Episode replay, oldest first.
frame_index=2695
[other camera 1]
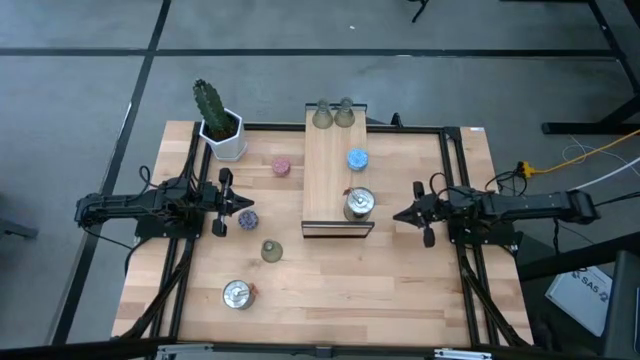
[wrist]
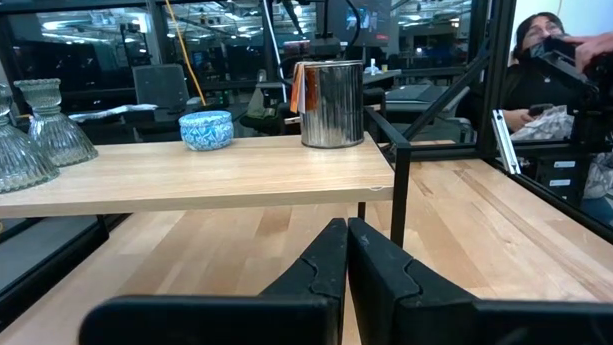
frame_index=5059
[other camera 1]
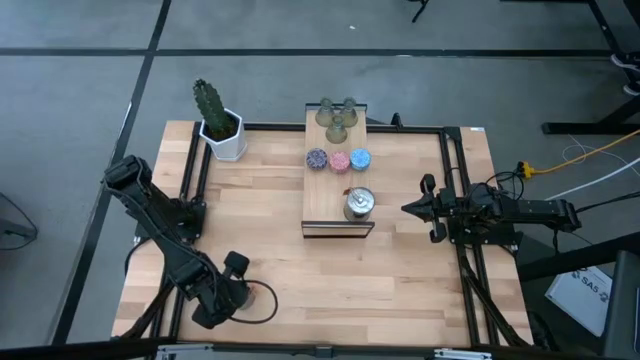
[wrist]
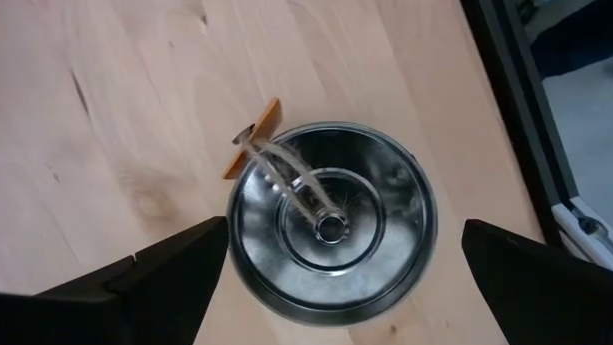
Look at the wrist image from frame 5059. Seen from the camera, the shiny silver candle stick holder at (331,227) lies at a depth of 11.2 cm.
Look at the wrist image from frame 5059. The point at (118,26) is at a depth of 19.6 cm.
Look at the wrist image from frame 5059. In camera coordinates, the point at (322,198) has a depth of 11.1 cm.
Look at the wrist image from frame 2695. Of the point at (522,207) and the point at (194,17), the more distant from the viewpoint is the point at (194,17).
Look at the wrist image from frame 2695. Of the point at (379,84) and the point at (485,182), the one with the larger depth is the point at (379,84).
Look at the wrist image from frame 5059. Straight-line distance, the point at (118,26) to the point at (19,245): 15.4 cm.
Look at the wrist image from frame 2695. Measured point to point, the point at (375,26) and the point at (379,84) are 28.5 cm apart.
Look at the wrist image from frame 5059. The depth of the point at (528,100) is 20.0 cm.
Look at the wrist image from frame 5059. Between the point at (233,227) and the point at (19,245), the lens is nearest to the point at (233,227).
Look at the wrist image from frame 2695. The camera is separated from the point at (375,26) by 143.1 cm.
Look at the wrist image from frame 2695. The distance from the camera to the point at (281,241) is 46.2 cm.
